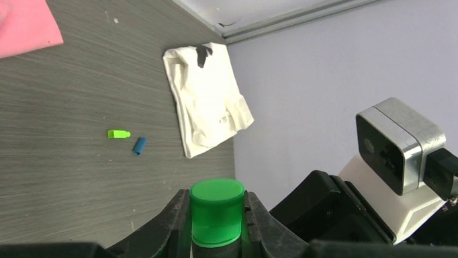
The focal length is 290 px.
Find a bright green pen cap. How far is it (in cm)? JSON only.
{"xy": [216, 194], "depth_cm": 13.1}
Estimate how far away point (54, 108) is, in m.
0.363
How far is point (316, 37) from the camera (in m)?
0.724
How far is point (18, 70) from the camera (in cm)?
33.0
